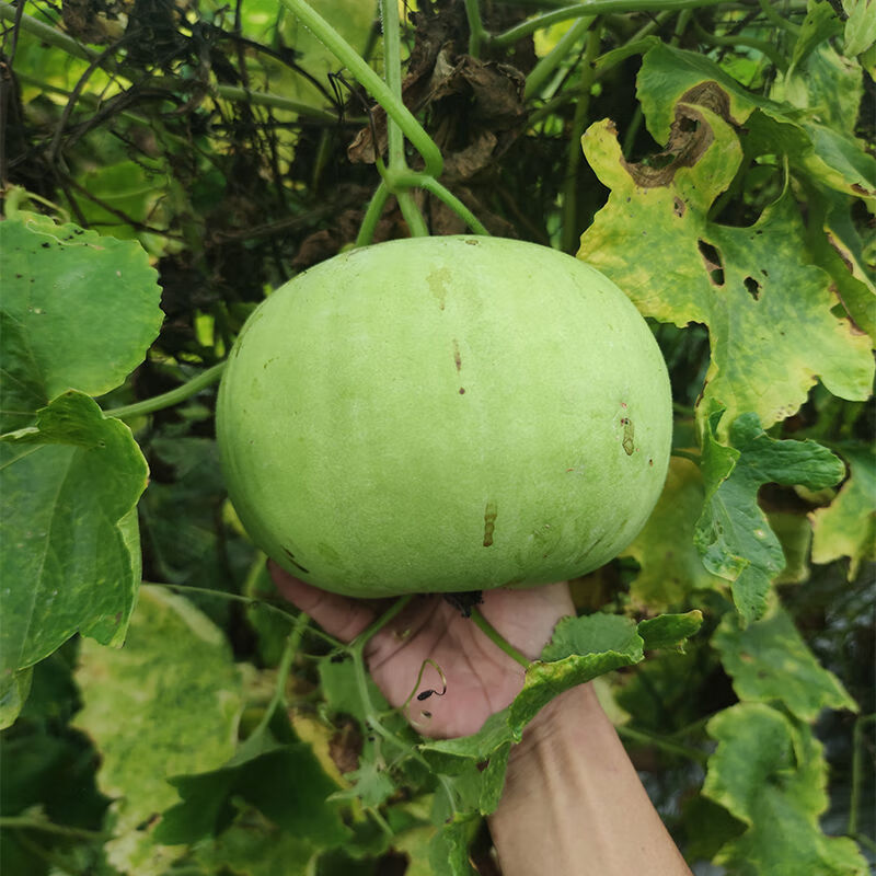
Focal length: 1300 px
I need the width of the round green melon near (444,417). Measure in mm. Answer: ~189 millimetres
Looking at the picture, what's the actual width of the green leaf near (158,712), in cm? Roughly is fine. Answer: ~8 centimetres
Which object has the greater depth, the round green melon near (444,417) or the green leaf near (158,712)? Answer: the green leaf
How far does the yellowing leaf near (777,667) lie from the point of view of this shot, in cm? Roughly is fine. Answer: ~75 centimetres
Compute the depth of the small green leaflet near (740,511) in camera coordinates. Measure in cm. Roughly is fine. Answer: ~60 centimetres
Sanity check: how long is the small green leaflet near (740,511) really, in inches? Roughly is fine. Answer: ~4 inches
